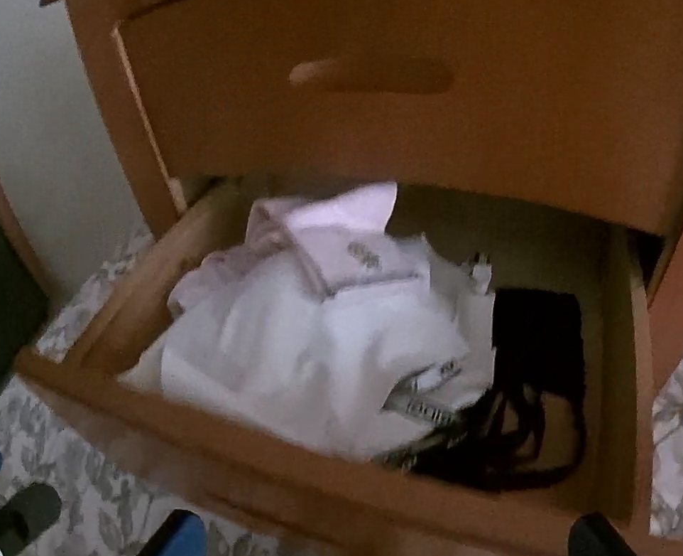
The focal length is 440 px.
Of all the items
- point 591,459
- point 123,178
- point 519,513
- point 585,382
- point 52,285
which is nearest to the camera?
point 519,513

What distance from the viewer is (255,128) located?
29.4 centimetres

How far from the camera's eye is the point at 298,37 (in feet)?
0.774

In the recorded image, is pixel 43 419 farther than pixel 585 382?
Yes

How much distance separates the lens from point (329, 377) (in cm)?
24.9

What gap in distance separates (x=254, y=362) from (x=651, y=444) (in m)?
0.226

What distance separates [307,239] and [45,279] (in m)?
1.708

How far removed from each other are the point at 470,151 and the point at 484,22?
81mm

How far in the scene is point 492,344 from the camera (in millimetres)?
282

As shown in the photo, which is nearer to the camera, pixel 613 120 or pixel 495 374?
pixel 613 120

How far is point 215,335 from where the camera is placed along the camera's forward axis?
10.90 inches

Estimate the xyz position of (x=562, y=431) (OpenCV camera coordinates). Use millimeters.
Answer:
(138, 90, 234)

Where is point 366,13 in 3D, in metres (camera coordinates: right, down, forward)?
(0.010, -0.150, 0.212)

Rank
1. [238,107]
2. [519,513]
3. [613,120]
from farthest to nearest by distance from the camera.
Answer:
[238,107], [613,120], [519,513]

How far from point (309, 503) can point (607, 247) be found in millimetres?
321

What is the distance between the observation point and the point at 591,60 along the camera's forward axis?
0.177 m

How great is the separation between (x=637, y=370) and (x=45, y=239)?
1.709 m

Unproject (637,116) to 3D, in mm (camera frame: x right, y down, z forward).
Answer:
(149, -97, 182)

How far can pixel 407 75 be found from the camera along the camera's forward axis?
229 mm

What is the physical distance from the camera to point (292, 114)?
276 millimetres

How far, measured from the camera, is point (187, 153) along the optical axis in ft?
1.090

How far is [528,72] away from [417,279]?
0.150 metres

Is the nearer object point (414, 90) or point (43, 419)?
point (414, 90)
